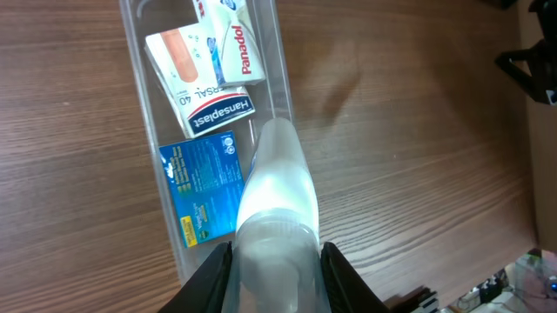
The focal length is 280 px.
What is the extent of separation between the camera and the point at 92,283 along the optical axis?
291 millimetres

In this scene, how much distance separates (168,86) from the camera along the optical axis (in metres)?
0.279

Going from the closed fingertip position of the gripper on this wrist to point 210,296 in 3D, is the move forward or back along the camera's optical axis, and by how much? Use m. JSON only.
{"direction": "back", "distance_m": 0.032}

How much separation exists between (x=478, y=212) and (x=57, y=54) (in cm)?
72.1

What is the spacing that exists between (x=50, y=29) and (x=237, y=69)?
18.8 cm

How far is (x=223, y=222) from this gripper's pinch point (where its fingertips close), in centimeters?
22.9

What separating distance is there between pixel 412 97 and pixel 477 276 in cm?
39.8

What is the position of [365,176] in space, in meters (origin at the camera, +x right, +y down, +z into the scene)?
(0.136, 0.029, 0.440)

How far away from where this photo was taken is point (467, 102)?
1.793 feet

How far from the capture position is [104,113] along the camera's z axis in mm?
294

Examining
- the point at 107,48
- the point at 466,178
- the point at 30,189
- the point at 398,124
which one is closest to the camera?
the point at 30,189

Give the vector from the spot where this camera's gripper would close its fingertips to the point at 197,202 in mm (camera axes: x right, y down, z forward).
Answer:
(-85, 14, 207)

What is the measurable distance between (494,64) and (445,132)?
217 millimetres

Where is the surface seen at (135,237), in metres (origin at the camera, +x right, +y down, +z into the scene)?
(-0.157, 0.088, 0.308)

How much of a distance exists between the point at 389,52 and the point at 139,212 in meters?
0.433

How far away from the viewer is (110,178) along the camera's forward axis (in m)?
0.297

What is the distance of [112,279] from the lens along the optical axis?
299 mm

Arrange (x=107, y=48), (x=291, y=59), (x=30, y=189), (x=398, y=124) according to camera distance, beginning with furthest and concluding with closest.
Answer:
(x=398, y=124)
(x=291, y=59)
(x=107, y=48)
(x=30, y=189)

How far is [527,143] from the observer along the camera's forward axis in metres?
0.644

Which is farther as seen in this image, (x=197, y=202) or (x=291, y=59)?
(x=291, y=59)

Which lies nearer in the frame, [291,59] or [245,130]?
[245,130]

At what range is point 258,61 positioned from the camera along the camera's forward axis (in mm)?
292

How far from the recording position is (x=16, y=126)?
0.265 metres

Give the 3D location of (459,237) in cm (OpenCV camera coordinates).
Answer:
(35.2, 15.6, 54.3)

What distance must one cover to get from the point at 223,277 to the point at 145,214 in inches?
10.80

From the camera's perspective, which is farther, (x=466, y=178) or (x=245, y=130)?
(x=466, y=178)

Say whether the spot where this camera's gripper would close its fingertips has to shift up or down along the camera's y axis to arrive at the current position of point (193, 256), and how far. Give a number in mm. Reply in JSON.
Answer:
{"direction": "down", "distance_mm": 85}
